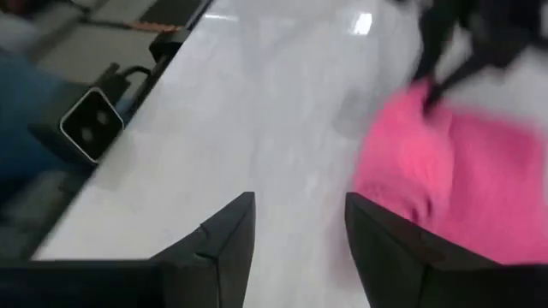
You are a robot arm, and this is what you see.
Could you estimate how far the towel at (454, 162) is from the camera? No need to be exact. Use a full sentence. Relative to the camera, the towel at (454, 162) sits at a depth of 20 centimeters.
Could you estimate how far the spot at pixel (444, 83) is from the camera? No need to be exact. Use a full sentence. Relative to the camera, the spot at pixel (444, 83) sits at a depth of 22 centimeters.
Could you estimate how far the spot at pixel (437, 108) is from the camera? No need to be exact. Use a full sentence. Relative to the camera, the spot at pixel (437, 108) sits at a depth of 23 centimeters.
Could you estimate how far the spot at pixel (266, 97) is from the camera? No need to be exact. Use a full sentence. Relative to the camera, the spot at pixel (266, 97) sits at a depth of 26 centimeters.
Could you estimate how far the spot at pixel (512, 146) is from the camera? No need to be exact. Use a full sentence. Relative to the camera, the spot at pixel (512, 146) sits at a depth of 21 centimeters.
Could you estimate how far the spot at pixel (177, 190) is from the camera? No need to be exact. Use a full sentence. Relative to the camera, the spot at pixel (177, 190) sits at a depth of 21 centimeters.
